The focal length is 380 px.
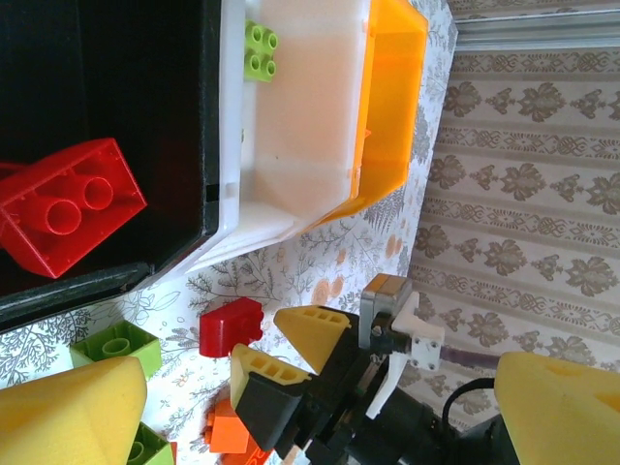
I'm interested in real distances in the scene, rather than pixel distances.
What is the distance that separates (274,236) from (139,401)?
0.173 metres

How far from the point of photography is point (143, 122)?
0.156 m

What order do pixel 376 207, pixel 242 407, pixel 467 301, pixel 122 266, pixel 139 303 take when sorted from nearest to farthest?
pixel 122 266 < pixel 139 303 < pixel 242 407 < pixel 376 207 < pixel 467 301

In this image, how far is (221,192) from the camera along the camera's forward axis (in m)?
0.154

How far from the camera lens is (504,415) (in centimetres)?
9.2

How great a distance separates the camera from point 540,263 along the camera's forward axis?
66.7cm

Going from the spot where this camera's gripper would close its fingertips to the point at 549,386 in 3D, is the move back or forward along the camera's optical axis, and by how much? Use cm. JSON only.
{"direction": "back", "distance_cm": 1.9}

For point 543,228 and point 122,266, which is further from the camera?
point 543,228

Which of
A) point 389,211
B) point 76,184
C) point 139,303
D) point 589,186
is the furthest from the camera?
point 589,186

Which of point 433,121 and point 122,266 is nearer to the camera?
point 122,266

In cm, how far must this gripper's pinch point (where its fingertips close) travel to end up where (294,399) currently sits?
14.4

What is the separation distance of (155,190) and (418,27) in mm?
259

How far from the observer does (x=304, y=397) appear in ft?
0.739

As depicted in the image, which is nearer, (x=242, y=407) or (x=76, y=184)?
(x=76, y=184)

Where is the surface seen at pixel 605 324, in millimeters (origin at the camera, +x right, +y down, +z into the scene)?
(487, 151, 621)

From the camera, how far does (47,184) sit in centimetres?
13.0

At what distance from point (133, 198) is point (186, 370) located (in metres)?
0.162

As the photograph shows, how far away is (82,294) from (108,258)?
0.018 metres

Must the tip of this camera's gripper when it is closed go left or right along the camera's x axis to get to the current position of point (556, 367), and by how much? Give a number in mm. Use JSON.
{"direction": "right", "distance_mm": 51}

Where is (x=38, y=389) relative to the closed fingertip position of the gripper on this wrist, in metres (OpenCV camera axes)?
(-0.055, -0.004, -0.021)

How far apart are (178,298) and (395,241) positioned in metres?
0.435

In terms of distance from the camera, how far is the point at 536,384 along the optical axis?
0.079m

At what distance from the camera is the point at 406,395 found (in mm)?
259

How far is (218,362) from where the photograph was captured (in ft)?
0.983

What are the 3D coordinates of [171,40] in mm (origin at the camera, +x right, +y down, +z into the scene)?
(-52, -71, 138)

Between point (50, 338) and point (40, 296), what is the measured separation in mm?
65

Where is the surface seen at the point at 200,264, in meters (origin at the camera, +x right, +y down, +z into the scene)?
(-0.066, 0.018, 0.219)
